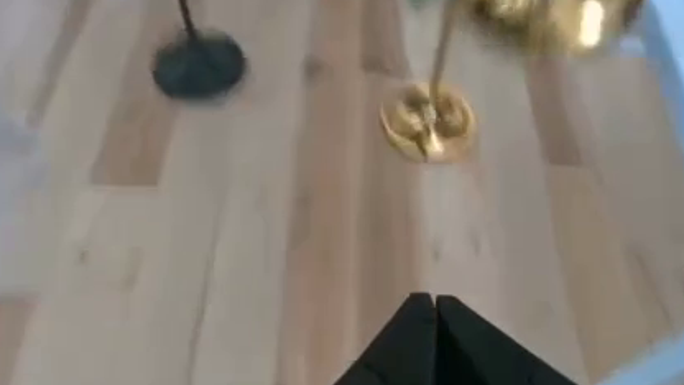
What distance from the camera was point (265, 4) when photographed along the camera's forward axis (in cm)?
46.2

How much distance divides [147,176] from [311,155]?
0.108m

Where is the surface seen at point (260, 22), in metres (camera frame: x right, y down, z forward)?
(-0.065, -0.137, 0.450)

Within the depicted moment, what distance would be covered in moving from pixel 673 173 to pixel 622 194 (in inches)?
1.87

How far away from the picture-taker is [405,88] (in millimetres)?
409

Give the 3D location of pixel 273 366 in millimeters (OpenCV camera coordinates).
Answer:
(-37, 95, 290)

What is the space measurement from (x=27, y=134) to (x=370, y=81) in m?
0.240

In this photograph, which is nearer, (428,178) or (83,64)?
(428,178)

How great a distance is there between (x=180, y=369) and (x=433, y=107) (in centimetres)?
23.3

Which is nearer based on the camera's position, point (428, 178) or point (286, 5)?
point (428, 178)

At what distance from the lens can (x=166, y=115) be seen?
1.283ft

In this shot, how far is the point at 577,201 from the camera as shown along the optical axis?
352 millimetres

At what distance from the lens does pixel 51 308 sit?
0.310 metres

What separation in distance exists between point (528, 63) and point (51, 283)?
37.1cm

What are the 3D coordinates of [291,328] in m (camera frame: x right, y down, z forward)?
(-0.028, 0.077, 0.303)

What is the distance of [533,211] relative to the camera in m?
0.347

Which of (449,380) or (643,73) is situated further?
(643,73)

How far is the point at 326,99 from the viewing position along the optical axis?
0.403 meters

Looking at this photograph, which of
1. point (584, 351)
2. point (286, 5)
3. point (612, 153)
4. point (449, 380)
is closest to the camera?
point (449, 380)

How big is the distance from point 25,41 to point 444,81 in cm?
32.0

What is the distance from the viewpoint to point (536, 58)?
432 mm

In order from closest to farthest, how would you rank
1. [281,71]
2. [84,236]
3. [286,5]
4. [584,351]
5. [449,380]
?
[449,380] → [584,351] → [84,236] → [281,71] → [286,5]

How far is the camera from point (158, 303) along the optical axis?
0.312 meters
